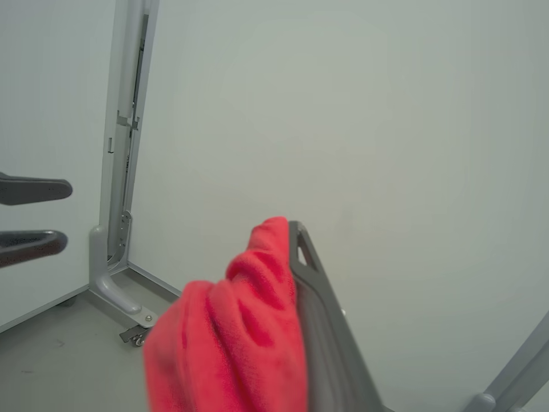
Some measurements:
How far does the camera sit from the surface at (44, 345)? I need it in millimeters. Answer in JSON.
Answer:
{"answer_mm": 624}
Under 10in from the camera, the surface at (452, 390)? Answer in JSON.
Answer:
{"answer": false}
